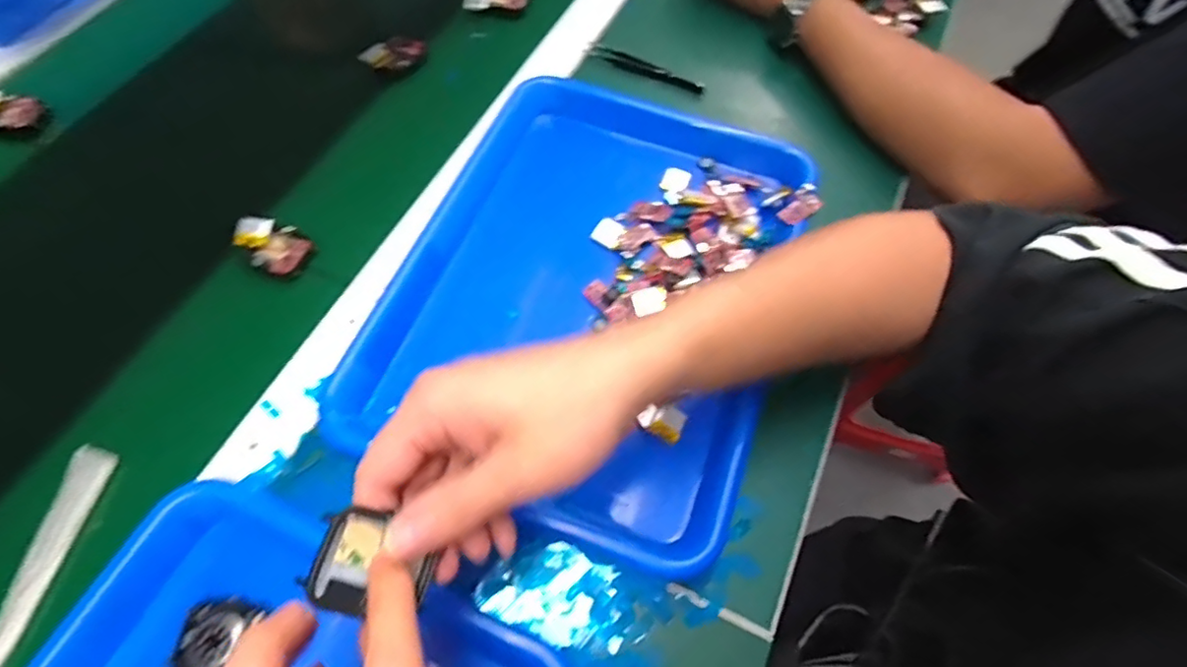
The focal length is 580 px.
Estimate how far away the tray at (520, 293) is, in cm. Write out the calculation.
Edge pixels: (686, 114), (526, 523)
True size across the view ≈ 30.4 cm
Apparent size = √((686 − 526)² + (523 − 114)²) = 439 px
Distance = focal length × true size / apparent size = 580 × 30.4 / 439 = 40.2 cm
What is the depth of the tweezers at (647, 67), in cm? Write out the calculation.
Edge pixels: (590, 48), (704, 90)
True size across the view ≈ 10.9 cm
Apparent size = √((704 − 590)² + (90 − 48)²) = 121 px
Distance = focal length × true size / apparent size = 580 × 10.9 / 121 = 52.2 cm
